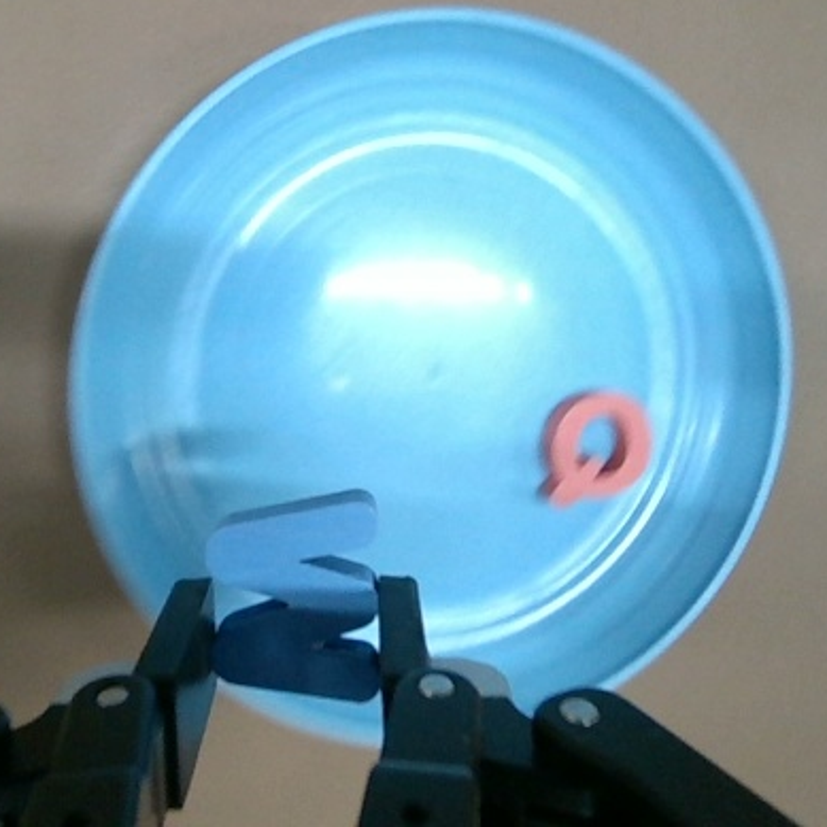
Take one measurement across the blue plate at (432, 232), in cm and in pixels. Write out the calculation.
Actual span ~ 19.6 cm
Edge pixels: (93, 262), (785, 422)
Span in the image = sqrt((785 - 93)**2 + (422 - 262)**2) = 710 px
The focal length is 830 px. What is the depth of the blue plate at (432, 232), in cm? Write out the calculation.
Depth = focal length * actual span / span in the image = 830 * 19.6 / 710 = 22.9 cm
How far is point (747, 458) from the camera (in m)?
0.24
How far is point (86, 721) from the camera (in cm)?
11.0
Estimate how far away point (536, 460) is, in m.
0.24
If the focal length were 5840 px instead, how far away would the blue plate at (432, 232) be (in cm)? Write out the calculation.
Depth = focal length * actual span / span in the image = 5840 * 19.6 / 710 = 161.2 cm
